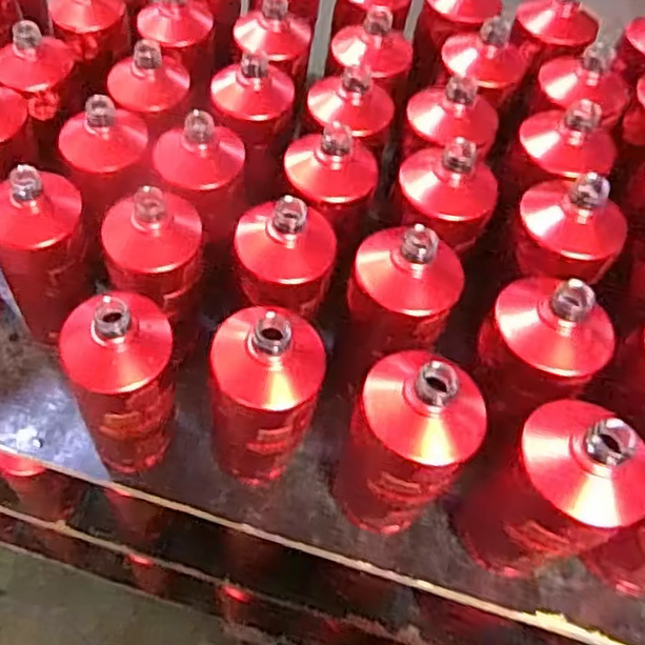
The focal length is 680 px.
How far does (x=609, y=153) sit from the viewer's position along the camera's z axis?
647 mm

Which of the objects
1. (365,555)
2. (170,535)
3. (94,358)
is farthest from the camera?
(170,535)

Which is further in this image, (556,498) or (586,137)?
(586,137)

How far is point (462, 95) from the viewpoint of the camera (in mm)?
627

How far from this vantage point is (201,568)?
0.864 meters

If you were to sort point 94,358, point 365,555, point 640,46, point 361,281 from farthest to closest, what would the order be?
point 640,46
point 365,555
point 361,281
point 94,358

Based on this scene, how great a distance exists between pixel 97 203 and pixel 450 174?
0.311 metres

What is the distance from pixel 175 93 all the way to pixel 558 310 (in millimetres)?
382

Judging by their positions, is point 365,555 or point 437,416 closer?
point 437,416

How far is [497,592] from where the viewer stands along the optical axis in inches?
24.61

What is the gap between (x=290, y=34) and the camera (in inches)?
26.58

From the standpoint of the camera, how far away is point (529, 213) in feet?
1.969

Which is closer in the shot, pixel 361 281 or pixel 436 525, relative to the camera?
pixel 361 281

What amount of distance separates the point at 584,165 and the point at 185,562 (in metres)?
0.624

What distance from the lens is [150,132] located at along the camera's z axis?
0.623 m

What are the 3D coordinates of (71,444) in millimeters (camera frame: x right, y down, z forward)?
(-237, 110, 619)

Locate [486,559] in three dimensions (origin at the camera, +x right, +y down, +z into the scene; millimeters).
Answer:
(120, 181, 608)

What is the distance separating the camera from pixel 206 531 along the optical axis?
0.857m

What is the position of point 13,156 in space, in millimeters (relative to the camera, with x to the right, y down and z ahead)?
(-291, -157, 583)

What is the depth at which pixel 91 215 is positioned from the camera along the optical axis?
596mm

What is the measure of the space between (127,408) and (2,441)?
200mm

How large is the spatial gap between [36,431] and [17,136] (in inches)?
10.88

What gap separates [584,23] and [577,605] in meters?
0.552
